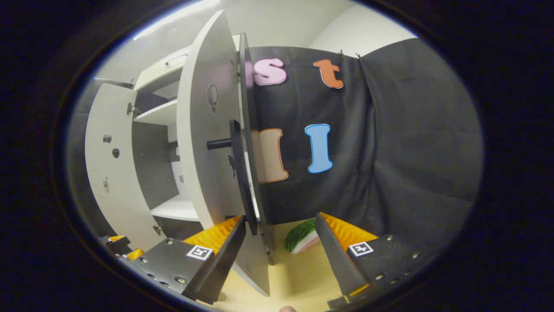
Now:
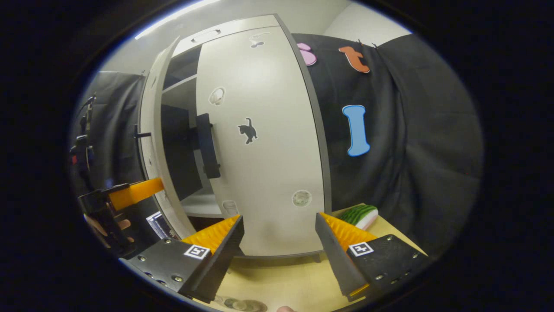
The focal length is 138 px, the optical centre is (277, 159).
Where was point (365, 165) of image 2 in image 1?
[327, 181]
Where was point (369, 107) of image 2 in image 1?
[335, 125]
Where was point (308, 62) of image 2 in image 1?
[278, 80]
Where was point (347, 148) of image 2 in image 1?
[308, 166]
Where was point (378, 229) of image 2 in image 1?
hidden
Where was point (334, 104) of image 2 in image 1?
[296, 123]
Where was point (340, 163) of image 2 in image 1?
[300, 179]
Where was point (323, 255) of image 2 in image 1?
[276, 260]
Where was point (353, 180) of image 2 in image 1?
[313, 195]
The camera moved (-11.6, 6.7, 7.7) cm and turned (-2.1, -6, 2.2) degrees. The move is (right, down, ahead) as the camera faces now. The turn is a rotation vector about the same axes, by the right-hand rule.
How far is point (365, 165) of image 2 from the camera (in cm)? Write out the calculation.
In image 1: (327, 181)
Lens distortion: too large to triangulate
Estimated depth ~ 64.6 cm
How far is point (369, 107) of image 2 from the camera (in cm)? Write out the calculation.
In image 1: (335, 125)
Lens distortion: too large to triangulate
Estimated depth ~ 59.0 cm
